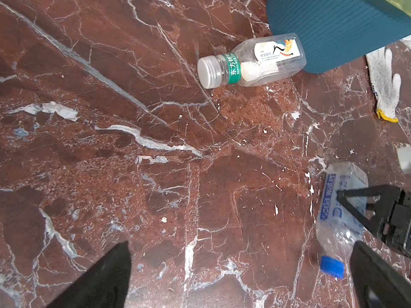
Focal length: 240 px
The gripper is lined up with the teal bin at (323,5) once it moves 12.6 cm to the right and 7.8 cm up.
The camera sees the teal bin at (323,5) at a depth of 34.1 cm.
